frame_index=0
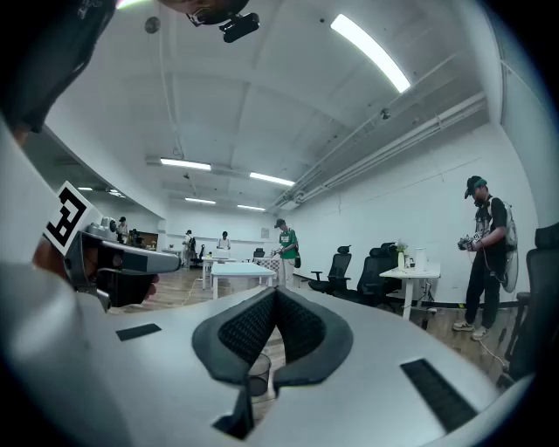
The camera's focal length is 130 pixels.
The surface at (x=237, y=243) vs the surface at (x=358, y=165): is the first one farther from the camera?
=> yep
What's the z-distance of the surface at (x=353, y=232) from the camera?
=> 2.99 meters
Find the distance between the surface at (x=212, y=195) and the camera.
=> 5.32 meters
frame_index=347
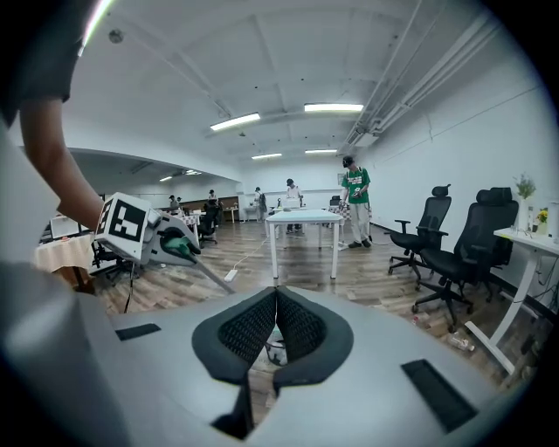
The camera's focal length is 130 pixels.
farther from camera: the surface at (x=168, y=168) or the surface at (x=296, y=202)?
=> the surface at (x=168, y=168)
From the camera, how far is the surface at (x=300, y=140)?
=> 4.71 meters
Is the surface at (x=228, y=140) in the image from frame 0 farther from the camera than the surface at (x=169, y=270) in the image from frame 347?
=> yep
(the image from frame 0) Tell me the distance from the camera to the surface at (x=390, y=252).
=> 1.54 meters
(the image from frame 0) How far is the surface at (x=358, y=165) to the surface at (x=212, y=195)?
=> 5.35 meters
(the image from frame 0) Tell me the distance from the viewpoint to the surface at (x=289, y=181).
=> 3.42 meters
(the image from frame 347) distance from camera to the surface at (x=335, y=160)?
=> 5.63 meters
